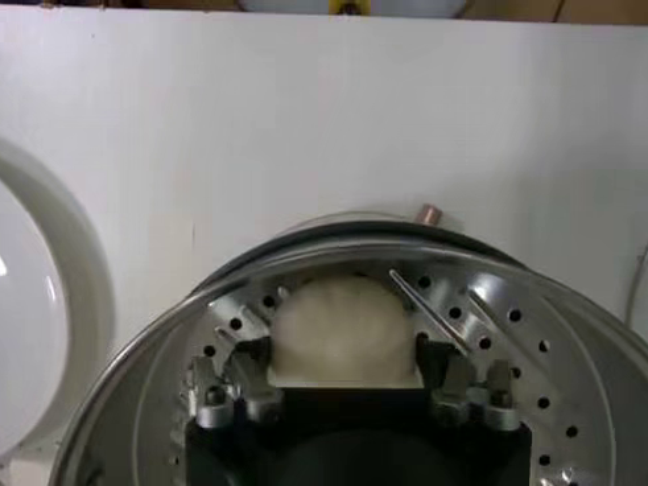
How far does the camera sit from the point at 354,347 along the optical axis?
0.711ft

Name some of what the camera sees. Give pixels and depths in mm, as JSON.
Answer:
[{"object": "baozi", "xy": [345, 328], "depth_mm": 221}, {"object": "perforated floor", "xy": [529, 337], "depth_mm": 241}]

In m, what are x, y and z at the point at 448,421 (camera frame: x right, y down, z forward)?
(0.042, 0.060, 0.145)

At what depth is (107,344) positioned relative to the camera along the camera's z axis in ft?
1.328

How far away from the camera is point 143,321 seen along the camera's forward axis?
0.401m

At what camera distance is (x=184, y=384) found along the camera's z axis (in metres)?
0.258

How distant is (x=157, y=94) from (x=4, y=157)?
15.2 cm

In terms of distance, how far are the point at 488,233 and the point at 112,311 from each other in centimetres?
35.0

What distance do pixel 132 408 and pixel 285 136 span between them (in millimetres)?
239

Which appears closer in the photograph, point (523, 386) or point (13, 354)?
point (523, 386)

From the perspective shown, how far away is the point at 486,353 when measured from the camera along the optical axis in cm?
24.4

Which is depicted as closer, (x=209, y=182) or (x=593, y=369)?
(x=593, y=369)

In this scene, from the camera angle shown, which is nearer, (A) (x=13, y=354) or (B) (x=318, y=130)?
(B) (x=318, y=130)

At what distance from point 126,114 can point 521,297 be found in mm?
343

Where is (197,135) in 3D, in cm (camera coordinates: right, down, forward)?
(-11.0, -9.3, 37.4)

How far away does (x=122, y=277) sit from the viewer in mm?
395

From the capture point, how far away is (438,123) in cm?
36.8

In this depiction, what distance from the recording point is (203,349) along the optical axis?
251mm
